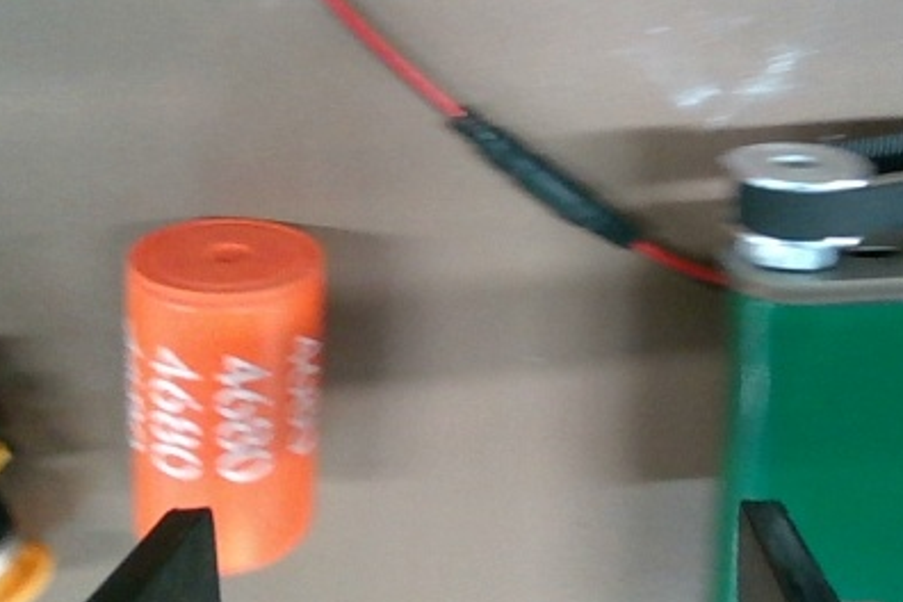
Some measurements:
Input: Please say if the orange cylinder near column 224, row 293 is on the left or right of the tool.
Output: left
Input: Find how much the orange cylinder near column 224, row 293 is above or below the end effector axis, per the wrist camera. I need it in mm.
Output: 35 up
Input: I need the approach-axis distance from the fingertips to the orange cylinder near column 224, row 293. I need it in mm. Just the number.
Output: 42
